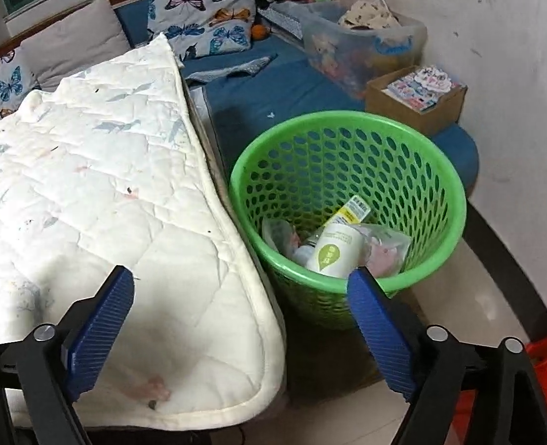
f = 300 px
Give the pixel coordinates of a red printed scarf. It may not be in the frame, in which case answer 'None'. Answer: None
What's the distance from my viewpoint to the small carton located at x=352, y=212 in cm? It may not be in the frame, in which case answer 'None'. Answer: 44.0 cm
Next: the spot at pixel x=82, y=256 or the white quilt located at x=100, y=185, which is closer to the camera? It may not be in the frame, in which case answer 'None'. Answer: The spot at pixel x=82, y=256
